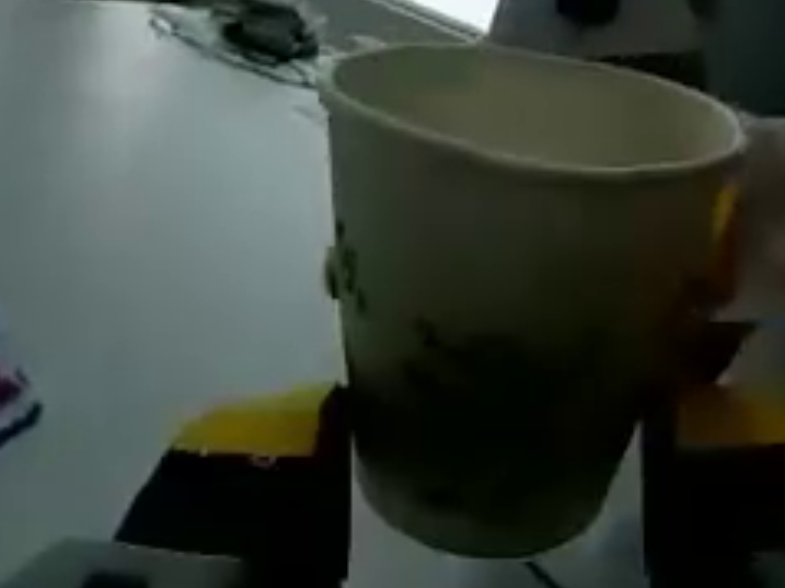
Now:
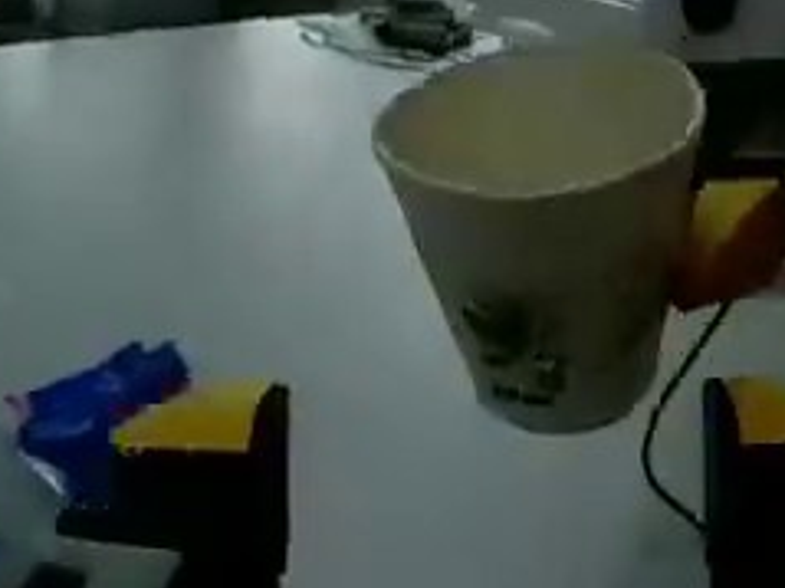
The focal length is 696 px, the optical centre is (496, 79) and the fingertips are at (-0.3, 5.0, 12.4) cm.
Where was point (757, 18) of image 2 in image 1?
[641, 8]
